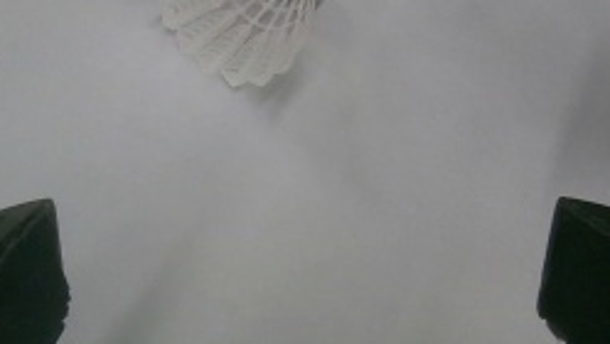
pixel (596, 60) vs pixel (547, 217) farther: pixel (596, 60)
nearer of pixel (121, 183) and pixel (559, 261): pixel (559, 261)
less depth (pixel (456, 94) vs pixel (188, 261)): pixel (188, 261)
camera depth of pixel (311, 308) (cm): 18.1
